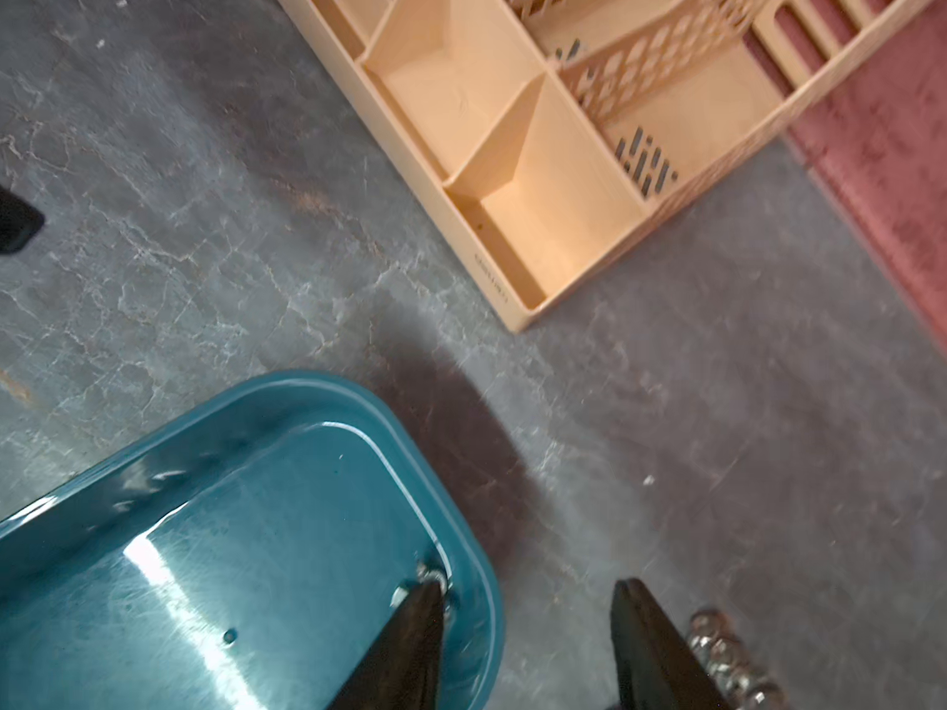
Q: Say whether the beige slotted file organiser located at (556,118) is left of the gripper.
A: no
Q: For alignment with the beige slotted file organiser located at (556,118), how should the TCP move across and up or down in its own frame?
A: right 1.5 centimeters; up 9.9 centimeters
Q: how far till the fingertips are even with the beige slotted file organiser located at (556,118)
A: 18.3 centimeters
